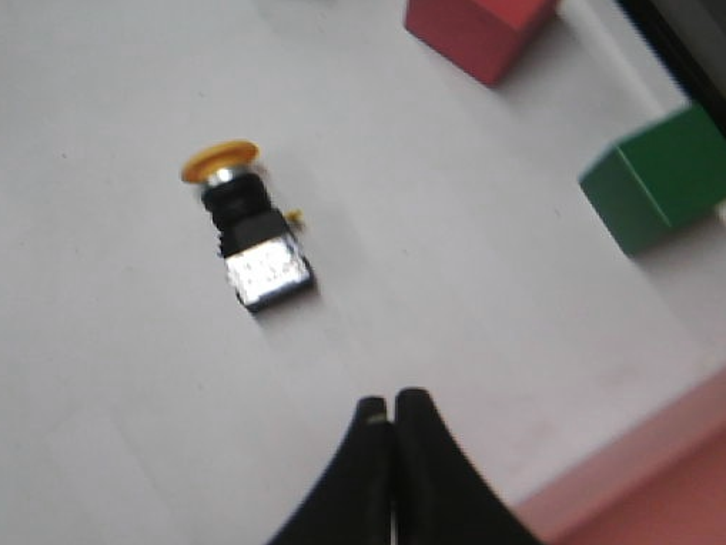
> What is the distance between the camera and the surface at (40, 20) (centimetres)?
36.2 centimetres
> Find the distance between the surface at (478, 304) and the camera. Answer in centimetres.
34.3 centimetres
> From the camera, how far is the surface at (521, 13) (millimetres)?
307 millimetres
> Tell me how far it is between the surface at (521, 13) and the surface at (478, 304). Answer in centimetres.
13.6 centimetres
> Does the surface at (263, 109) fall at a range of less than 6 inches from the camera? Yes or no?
no
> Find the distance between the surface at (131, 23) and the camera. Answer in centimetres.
36.4 centimetres
